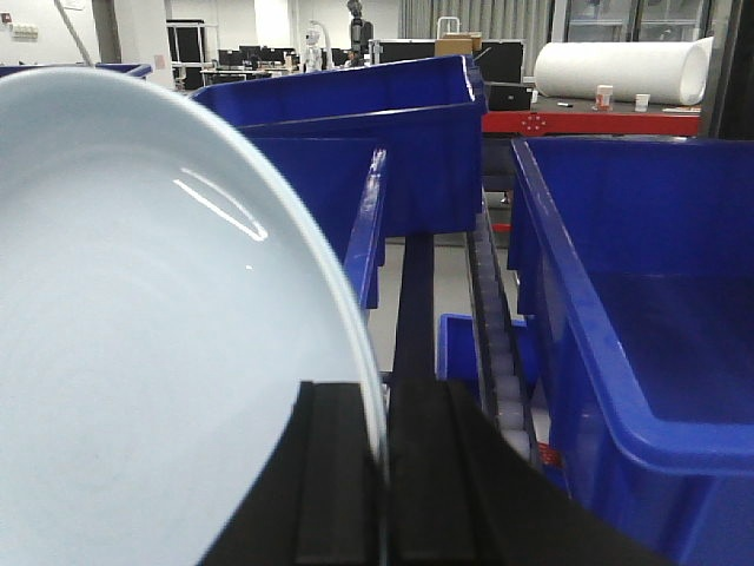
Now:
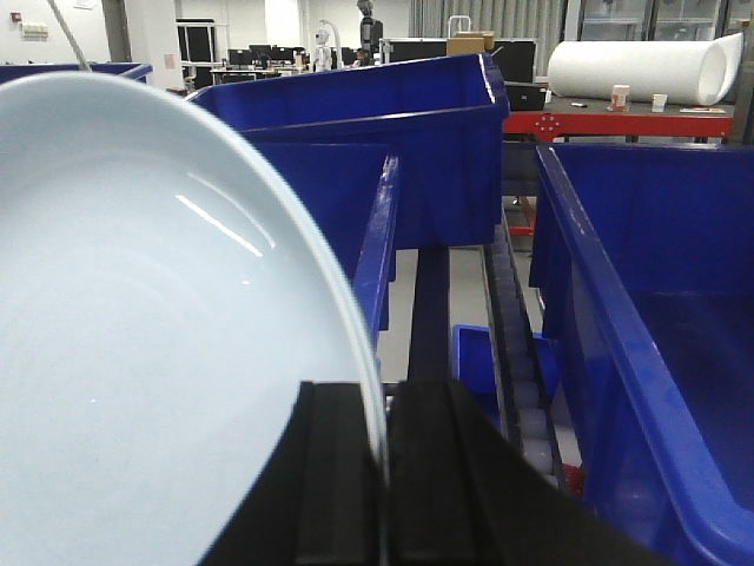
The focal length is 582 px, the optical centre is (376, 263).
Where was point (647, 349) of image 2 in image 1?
[594, 305]
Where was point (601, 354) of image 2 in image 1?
[562, 318]
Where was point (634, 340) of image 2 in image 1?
[584, 298]
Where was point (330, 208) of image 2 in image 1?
[323, 198]
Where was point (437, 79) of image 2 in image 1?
[423, 79]
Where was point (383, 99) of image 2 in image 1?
[372, 98]
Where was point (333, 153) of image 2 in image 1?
[326, 147]
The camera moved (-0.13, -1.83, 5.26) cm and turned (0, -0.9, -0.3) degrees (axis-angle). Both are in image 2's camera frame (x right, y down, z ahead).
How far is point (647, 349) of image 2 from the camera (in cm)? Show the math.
Same point in image 1: (594, 305)
Lens distortion: small
Without the rotation = (594, 305) rotated by (0, 0.9, 0.3) degrees = (604, 306)
Shift in x = 604 - 647 = -43 px
Pixels from centre = 604 - 376 = 228 px
Depth = (focal length * move right - pixels from centre * move ahead) / shift = (582 * (-0.13) - 228 * 5.26) / (-43) = (-75.66 - 1199.28) / (-43) = -1274.94 / (-43) = 29.6 cm
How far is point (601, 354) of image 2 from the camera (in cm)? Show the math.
Same point in image 1: (562, 318)
Lens distortion: small
Without the rotation = (562, 318) rotated by (0, 0.9, 0.3) degrees = (572, 319)
Shift in y = 319 - 354 = -35 px
Pixels from centre = 319 - 263 = 56 px
Depth = (focal length * move down - pixels from centre * move ahead) / shift = (582 * (-1.83) - 56 * 5.26) / (-35) = (-1065.06 - 294.56) / (-35) = -1359.62 / (-35) = 38.8 cm
